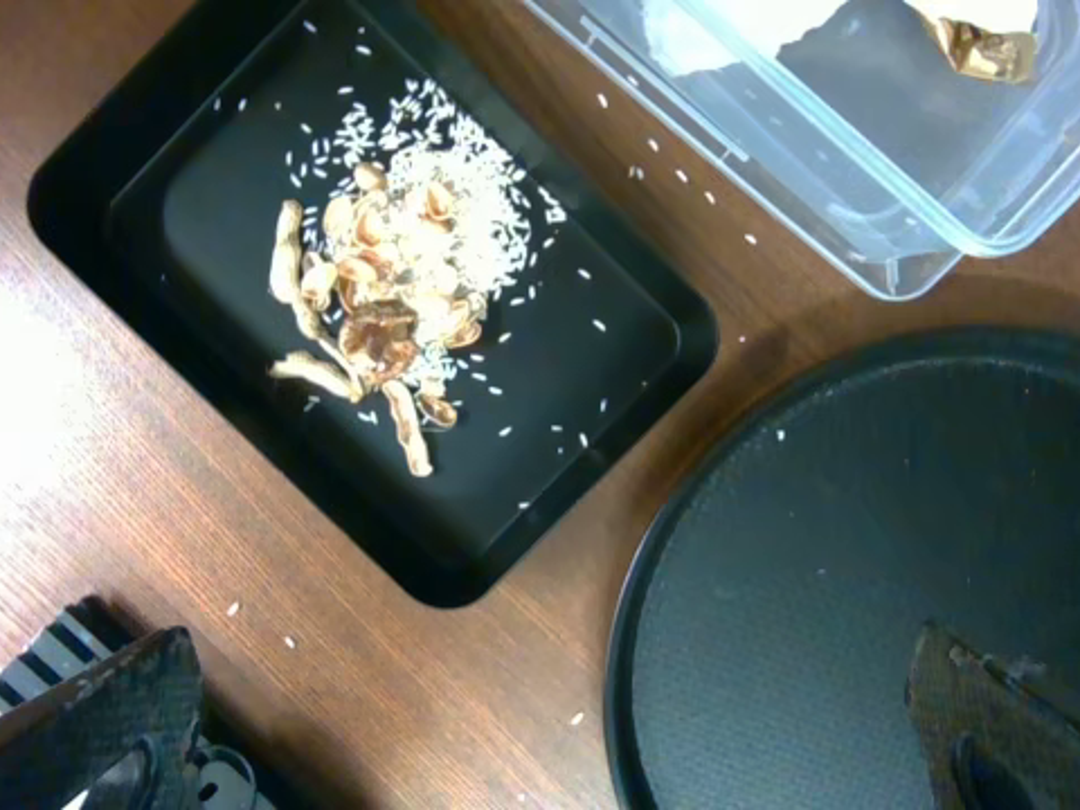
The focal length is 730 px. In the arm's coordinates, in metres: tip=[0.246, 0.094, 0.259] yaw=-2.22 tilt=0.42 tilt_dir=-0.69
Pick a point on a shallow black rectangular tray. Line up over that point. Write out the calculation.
Shallow black rectangular tray: at (163, 187)
Going straight down, the gripper lands at: (548, 454)
Offset right in the picture ~ -0.190 m
Offset up in the picture ~ 0.128 m
Picture right, in the arm's axes = (cos(yaw), sin(yaw)) = (cos(-2.22), sin(-2.22)) = (-0.605, -0.797)
Picture up, in the arm's axes = (-sin(yaw), cos(yaw)) = (0.797, -0.605)
Move = offset right * picture right + offset up * picture up = -0.190 * (-0.605, -0.797) + 0.128 * (0.797, -0.605) = (0.217, 0.074) m
Target = tip + move = (0.246, 0.094) + (0.217, 0.074) = (0.463, 0.168) m
Length of the move = sqrt(0.217**2 + 0.074**2) = 0.229 m
Already lined up (within 0.02 m)? 0.229 >= 0.02, so no
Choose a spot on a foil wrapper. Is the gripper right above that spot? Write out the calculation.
Foil wrapper: at (993, 57)
Going straight down, the gripper lands at: (548, 454)
Offset right in the picture ~ 0.198 m
Offset up in the picture ~ 0.186 m
Picture right, in the arm's axes = (cos(yaw), sin(yaw)) = (cos(-2.22), sin(-2.22)) = (-0.605, -0.797)
Picture up, in the arm's axes = (-sin(yaw), cos(yaw)) = (0.797, -0.605)
Move = offset right * picture right + offset up * picture up = 0.198 * (-0.605, -0.797) + 0.186 * (0.797, -0.605) = (0.028, -0.270) m
Target = tip + move = (0.246, 0.094) + (0.028, -0.270) = (0.274, -0.176) m
Length of the move = sqrt(0.028**2 + (-0.270)**2) = 0.271 m
Lined up (within 0.02 m)? 0.271 >= 0.02, so no
